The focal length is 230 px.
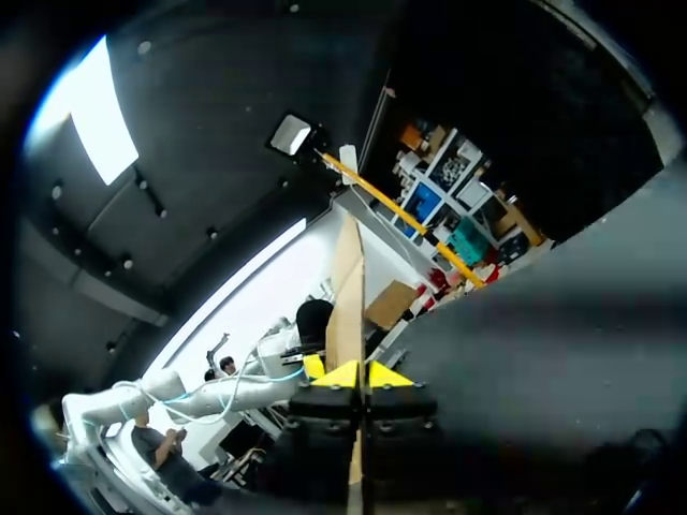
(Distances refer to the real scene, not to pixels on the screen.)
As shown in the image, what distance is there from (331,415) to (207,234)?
360.5 cm

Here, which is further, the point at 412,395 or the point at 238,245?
the point at 238,245

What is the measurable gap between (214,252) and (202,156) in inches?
65.43

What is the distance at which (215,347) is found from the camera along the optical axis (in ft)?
5.17

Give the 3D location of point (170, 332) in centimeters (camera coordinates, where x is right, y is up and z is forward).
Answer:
(-302.3, -90.8, 256.1)

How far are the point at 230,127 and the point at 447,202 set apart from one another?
280.7 cm

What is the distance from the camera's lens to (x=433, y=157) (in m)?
2.26

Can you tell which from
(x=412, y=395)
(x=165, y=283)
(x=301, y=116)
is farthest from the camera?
(x=165, y=283)

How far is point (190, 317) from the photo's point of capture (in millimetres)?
2459

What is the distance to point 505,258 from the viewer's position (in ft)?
6.92

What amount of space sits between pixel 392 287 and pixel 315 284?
2077mm

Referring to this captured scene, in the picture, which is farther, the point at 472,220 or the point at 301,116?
the point at 472,220

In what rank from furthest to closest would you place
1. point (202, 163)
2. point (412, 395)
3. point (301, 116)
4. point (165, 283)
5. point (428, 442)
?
point (165, 283) → point (202, 163) → point (301, 116) → point (412, 395) → point (428, 442)

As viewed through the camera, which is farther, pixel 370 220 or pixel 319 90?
pixel 370 220

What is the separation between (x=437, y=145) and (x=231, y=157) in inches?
96.71

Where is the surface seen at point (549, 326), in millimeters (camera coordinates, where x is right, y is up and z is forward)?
(219, -59, 186)

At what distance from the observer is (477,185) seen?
7.015ft

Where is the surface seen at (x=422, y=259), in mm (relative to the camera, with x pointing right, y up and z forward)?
(1061, 271, 3678)

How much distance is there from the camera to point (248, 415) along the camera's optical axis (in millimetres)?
1392

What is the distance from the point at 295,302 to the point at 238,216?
5.342 feet

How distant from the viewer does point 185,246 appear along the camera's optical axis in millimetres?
2556

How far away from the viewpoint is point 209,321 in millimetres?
2819

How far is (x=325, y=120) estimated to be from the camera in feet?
8.49
